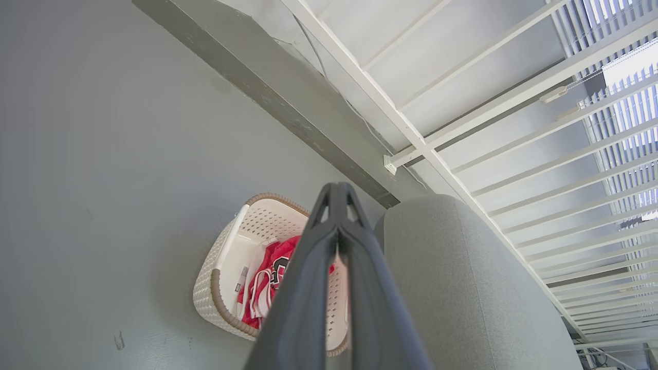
Q1. What's the spatial distance between the spot at (363,170) and the spot at (242,21), in centimetres?
A1. roughly 60.3 centimeters

Q2. Checking: how far is the spot at (223,312) from the spot at (153,272), in centimetres?
A2. Around 16.7 centimeters.

Q3. How much distance lies between the spot at (249,297) and the spot at (92,218), point to point, in centimetres?
A3. Roughly 28.4 centimeters.

